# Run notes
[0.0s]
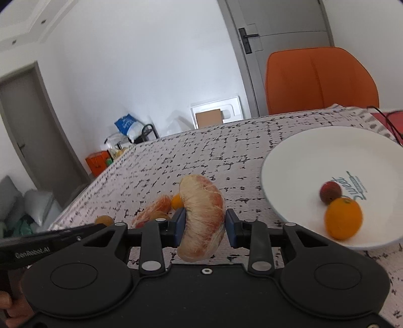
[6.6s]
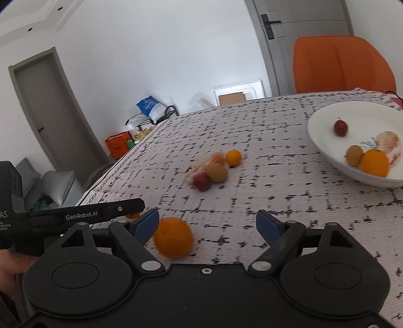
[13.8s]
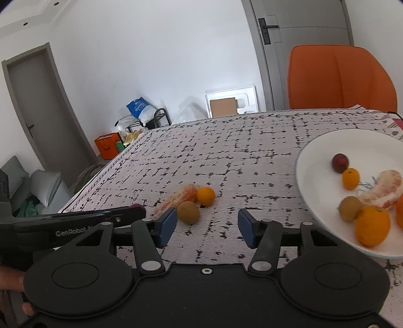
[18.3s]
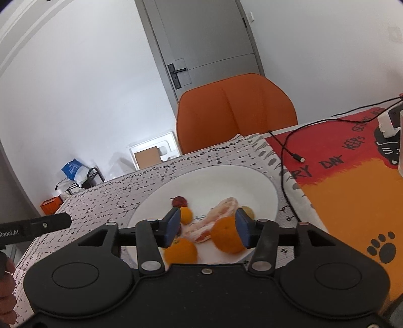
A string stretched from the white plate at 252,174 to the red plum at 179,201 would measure 11.6cm.
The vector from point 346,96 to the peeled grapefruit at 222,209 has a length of 79.6cm.
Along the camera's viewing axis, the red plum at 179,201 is 28.3cm out.
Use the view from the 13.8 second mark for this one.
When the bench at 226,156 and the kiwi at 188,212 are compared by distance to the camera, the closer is the kiwi.
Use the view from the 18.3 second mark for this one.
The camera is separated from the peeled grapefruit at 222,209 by 23.7cm.
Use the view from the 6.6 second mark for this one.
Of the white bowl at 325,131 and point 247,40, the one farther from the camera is point 247,40.
